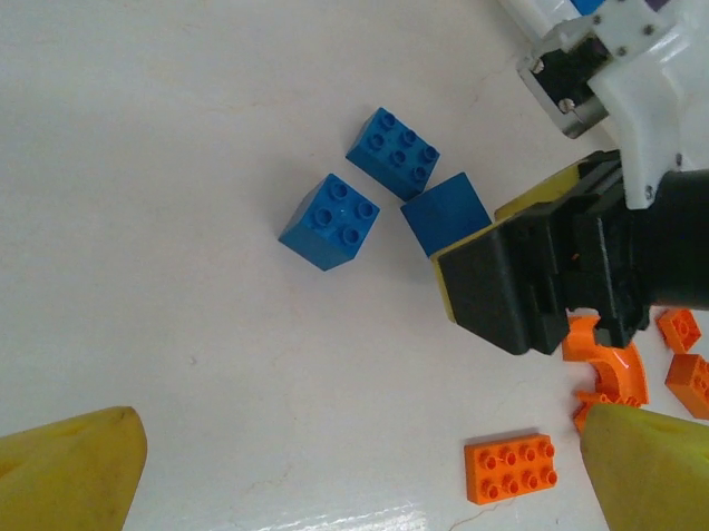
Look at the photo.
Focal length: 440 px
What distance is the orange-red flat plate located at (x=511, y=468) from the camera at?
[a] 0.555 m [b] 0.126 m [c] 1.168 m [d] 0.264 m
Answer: d
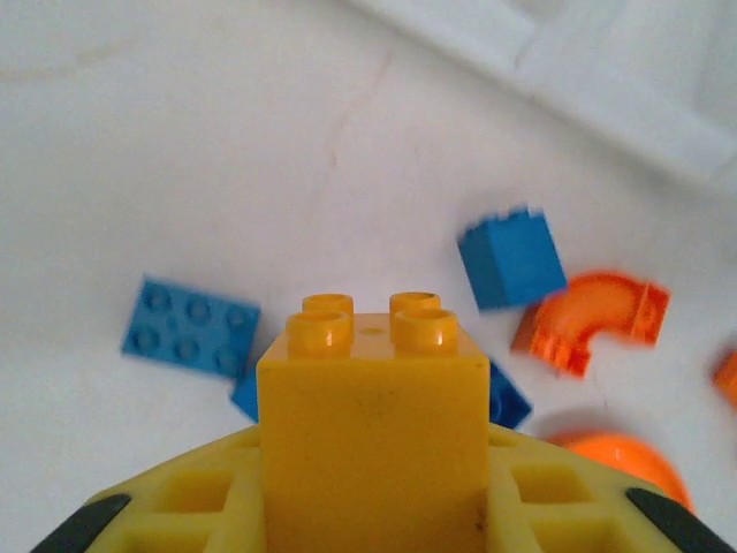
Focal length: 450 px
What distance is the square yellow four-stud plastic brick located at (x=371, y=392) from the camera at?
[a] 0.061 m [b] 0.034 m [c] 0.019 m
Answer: a
